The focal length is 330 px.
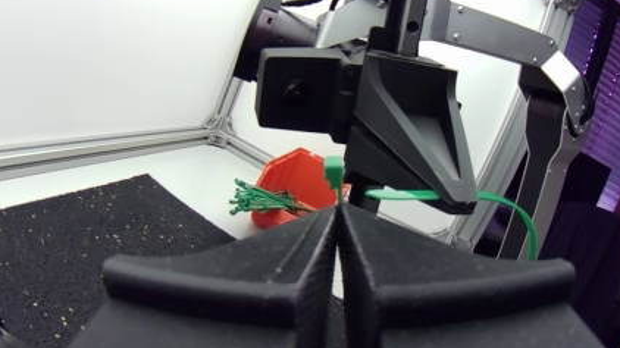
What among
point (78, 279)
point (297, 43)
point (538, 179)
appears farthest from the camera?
point (538, 179)

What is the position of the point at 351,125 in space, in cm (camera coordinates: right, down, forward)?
(2.1, -2.5, 16.8)

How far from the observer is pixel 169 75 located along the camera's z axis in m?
0.680

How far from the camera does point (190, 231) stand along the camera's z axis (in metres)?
0.494

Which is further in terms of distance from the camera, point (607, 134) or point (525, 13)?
point (607, 134)

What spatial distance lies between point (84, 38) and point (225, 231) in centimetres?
40.4

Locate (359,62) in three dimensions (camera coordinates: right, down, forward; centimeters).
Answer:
(2.7, -6.1, 17.5)

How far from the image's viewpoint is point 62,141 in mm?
472

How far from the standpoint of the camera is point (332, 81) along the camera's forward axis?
0.185 metres

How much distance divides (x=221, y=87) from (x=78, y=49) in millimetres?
479

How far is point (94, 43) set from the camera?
456 mm

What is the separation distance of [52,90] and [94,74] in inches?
3.71

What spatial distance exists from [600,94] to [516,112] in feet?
7.157

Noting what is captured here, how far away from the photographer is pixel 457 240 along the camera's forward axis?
2.469 feet

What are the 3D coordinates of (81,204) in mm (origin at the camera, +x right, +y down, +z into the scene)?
(-335, 58, 406)

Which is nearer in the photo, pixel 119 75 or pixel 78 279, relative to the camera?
pixel 78 279

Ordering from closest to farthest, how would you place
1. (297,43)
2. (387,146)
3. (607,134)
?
(387,146), (297,43), (607,134)

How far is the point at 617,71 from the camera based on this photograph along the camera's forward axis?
5.671 feet

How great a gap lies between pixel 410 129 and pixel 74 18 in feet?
1.778

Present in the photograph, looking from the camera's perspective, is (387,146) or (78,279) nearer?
(387,146)

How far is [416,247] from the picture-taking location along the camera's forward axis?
6.3 centimetres

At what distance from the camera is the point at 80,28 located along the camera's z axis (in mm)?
412

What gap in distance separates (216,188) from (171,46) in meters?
0.320
